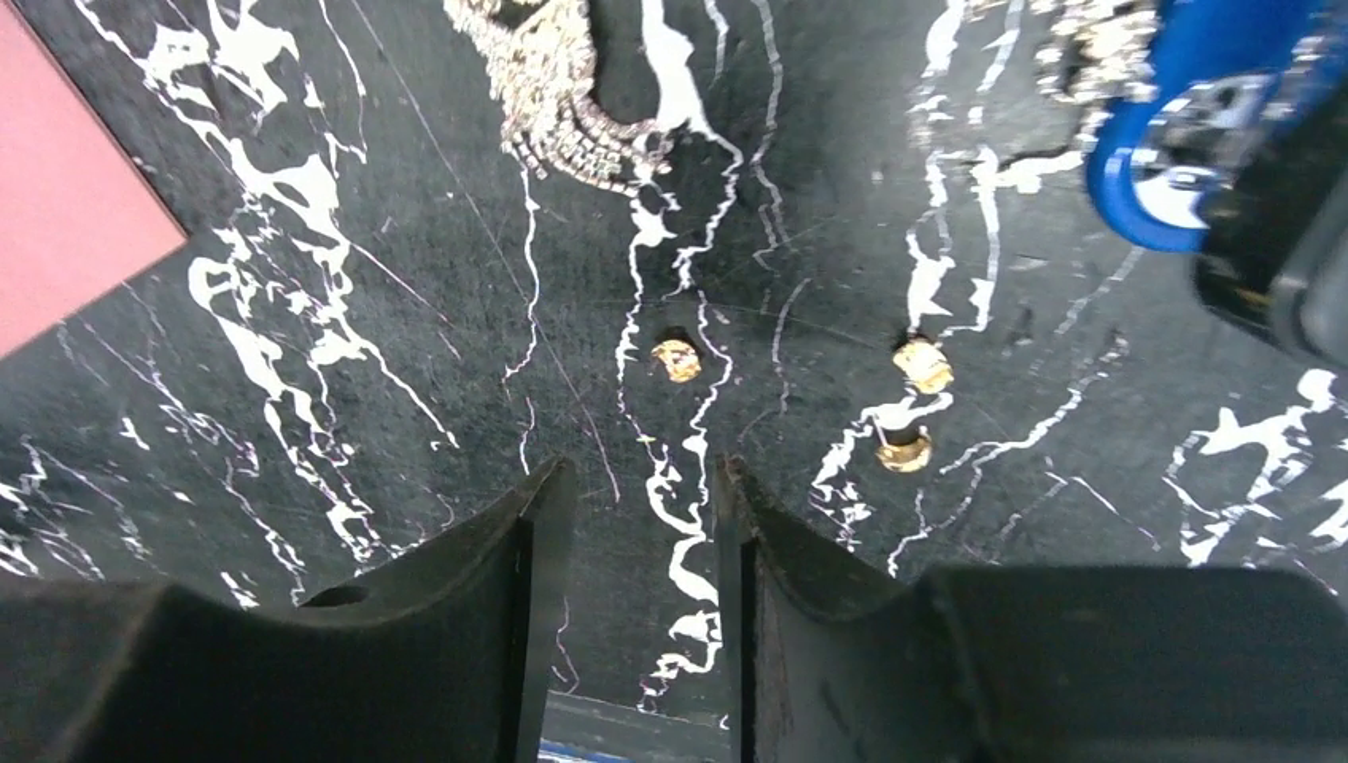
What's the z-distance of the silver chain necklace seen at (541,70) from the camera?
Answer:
approximately 138 millimetres
